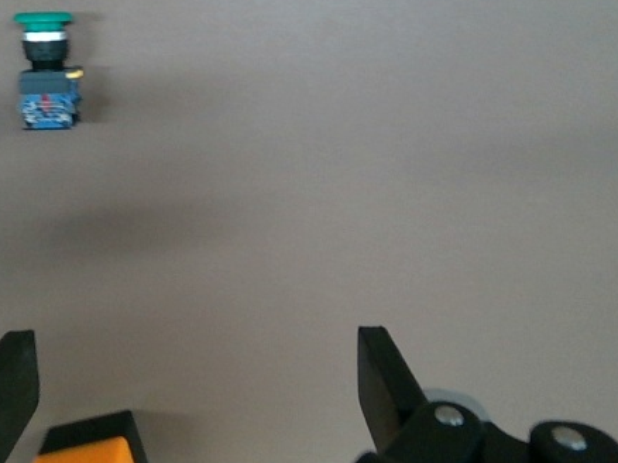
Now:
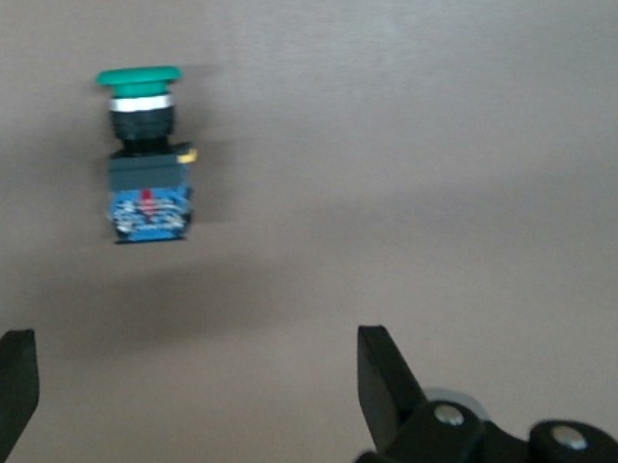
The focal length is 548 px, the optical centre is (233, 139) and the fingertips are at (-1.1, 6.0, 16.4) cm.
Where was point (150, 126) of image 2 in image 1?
[48, 52]
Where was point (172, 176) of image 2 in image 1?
[63, 86]
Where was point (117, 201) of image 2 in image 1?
[25, 101]
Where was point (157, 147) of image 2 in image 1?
[54, 67]
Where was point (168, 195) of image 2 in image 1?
[60, 99]
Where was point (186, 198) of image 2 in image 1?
[73, 102]
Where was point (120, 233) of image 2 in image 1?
[27, 123]
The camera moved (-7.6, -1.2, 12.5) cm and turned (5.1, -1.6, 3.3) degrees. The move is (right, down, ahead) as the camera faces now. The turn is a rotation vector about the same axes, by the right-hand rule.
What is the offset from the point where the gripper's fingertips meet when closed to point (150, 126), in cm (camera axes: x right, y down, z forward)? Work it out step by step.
Match in image 1: (48, 52)
Lens distortion: small
Corrected for the turn = (48, 52) rotated by (-5.1, 1.6, -3.3) degrees = (63, 112)
Shift in x = 63 - 150 = -87 px
Pixels from centre = 63 - 233 = -170 px
Depth = (focal length × move right - pixels from centre × move ahead) / shift = (548 × (-7.6) - (-170) × 12.5) / (-87) = (-4164.8 - (-2125)) / (-87) = -2039.8 / (-87) = 23.4 cm
Right of the camera = (x - centre x) × depth / focal length = (150 - 233) × 23.4 / 548 = -3.5 cm
Down from the camera = (y - centre y) × depth / focal length = (126 - 139) × 23.4 / 548 = -0.6 cm
From the fingertips = (right, down, depth) - fingertips = (-3.5, -0.6, 23.4) - (-1.1, 6.0, 16.4) = (-2.4, -6.6, 7.0) cm
Between the fingers? no
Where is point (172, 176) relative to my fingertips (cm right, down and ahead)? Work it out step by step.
Match in image 1: (63, 86)
Lens distortion: small
Corrected for the turn = (63, 86) rotated by (-5.1, 1.6, -3.3) degrees = (79, 144)
Shift in x = 79 - 172 = -93 px
Pixels from centre = 79 - 233 = -154 px
Depth = (focal length × move right - pixels from centre × move ahead) / shift = (548 × (-7.6) - (-154) × 12.5) / (-93) = (-4164.8 - (-1925)) / (-93) = -2239.8 / (-93) = 24.1 cm
Right of the camera = (x - centre x) × depth / focal length = (172 - 233) × 24.1 / 548 = -2.7 cm
Down from the camera = (y - centre y) × depth / focal length = (176 - 139) × 24.1 / 548 = 1.6 cm
From the fingertips = (right, down, depth) - fingertips = (-2.7, 1.6, 24.1) - (-1.1, 6.0, 16.4) = (-1.6, -4.4, 7.7) cm
Between the fingers? no
